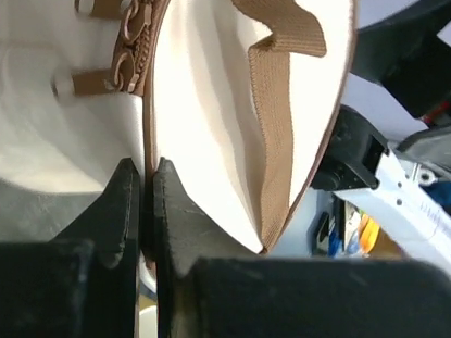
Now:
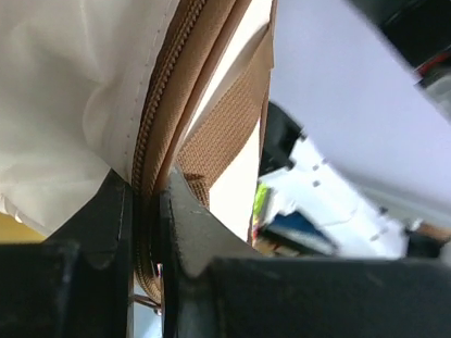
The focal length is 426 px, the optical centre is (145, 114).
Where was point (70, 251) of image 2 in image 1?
on the gripper
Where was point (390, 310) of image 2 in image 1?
on the gripper
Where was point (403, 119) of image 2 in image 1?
out of view
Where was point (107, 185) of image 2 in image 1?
on the gripper
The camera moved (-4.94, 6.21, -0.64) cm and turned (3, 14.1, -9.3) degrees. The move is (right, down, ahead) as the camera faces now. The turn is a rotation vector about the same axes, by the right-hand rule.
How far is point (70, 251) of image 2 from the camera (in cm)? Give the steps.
Match in image 1: it moves with the camera, so can't triangulate
Depth ≈ 3.5 cm
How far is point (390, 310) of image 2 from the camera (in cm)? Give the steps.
Match in image 1: it moves with the camera, so can't triangulate
Depth ≈ 3.1 cm
